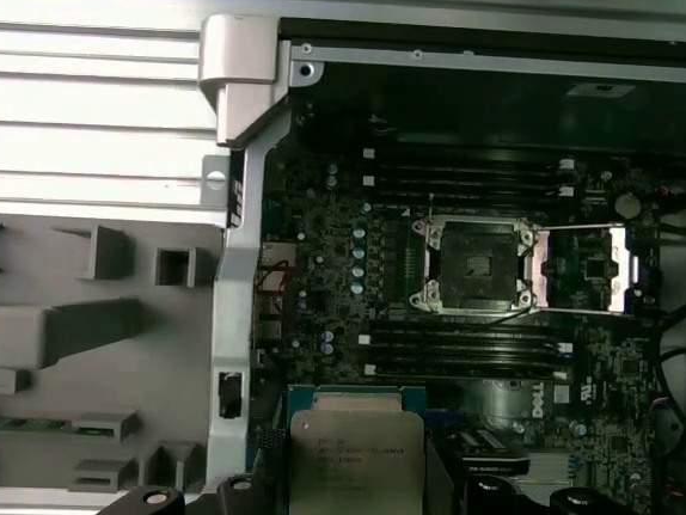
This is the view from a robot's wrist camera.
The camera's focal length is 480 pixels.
> Depth estimate for the point at column 31, row 372, please.
Approximately 35.3 cm.
> Depth estimate for the cpu seen at column 353, row 466, please.
Approximately 14.9 cm.
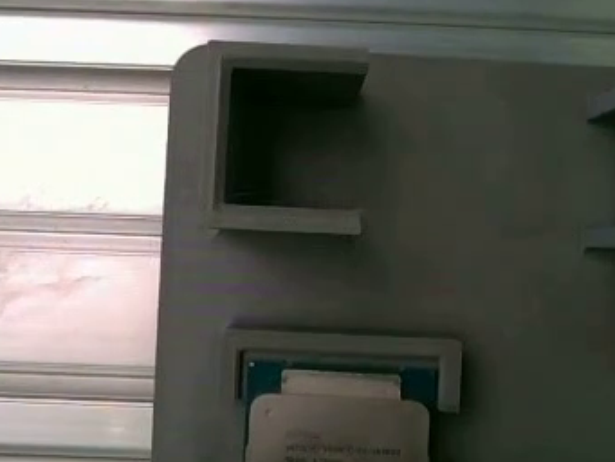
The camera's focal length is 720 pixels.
> Depth estimate for the point at column 504, row 302, please.
Approximately 18.4 cm.
> Depth estimate for the point at column 458, row 9, please.
Approximately 19.2 cm.
